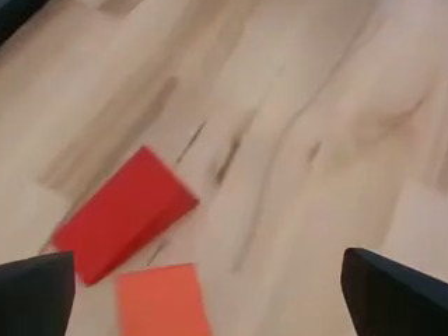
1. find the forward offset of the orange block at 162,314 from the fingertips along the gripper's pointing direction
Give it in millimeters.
35 millimeters
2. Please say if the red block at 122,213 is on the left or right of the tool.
left
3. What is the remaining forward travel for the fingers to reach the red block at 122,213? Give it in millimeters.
83 millimeters
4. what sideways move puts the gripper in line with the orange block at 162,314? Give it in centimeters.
1.2 centimeters to the left
